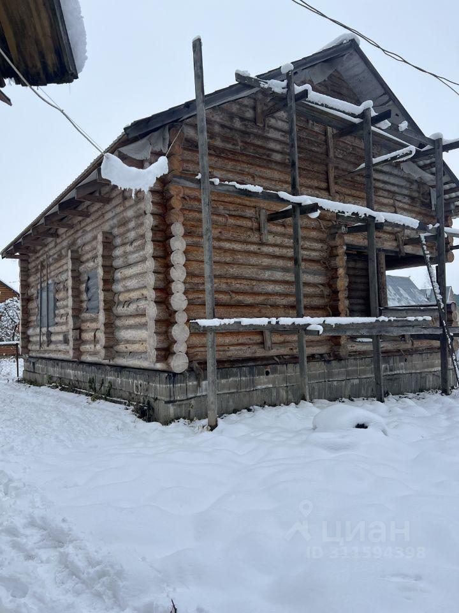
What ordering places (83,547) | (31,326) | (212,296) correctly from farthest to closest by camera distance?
1. (31,326)
2. (212,296)
3. (83,547)

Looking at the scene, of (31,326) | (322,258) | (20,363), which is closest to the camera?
(322,258)

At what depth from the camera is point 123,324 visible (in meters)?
7.80

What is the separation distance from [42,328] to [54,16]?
34.4 feet

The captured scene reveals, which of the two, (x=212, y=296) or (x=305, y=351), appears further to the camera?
(x=305, y=351)

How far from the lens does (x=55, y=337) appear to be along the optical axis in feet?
37.8

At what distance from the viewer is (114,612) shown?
2225 mm

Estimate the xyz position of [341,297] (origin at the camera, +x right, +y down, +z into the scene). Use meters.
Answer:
(2.25, -0.19, 8.57)

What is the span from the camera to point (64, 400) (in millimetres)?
8789

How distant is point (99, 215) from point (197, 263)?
10.1 feet

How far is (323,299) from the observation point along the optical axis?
28.2 ft

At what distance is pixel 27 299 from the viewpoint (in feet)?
46.8

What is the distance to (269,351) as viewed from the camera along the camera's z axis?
24.8ft

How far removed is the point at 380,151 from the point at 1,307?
2188 cm

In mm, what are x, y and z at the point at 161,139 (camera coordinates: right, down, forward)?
(-1057, -2594, 6621)

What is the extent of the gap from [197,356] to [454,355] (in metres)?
5.12

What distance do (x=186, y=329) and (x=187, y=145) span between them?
9.84ft

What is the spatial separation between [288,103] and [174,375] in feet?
15.4

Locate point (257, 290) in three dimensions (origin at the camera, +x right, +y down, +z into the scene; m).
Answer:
(0.50, -0.28, 7.62)

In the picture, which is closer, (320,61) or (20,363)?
(320,61)

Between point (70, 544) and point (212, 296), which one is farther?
point (212, 296)

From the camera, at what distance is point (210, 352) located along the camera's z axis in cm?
577

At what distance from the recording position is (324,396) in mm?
8250
